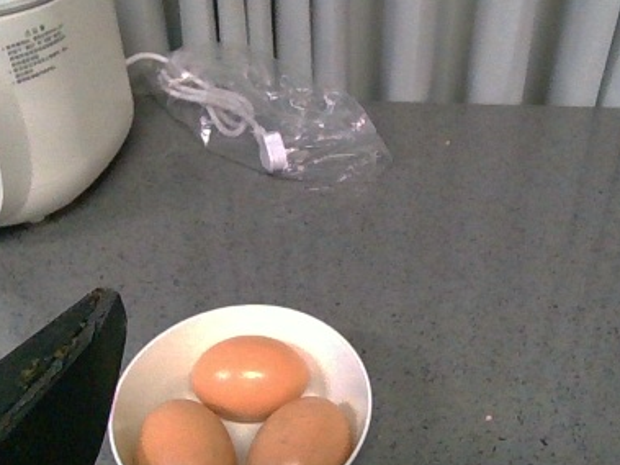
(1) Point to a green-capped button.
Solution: I can't answer that: there isn't a green-capped button in the photo.
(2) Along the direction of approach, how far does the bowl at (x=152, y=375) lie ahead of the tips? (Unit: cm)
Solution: 14.7 cm.
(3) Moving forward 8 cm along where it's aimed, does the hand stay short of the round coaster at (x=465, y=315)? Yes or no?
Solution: I can't find the round coaster in this picture.
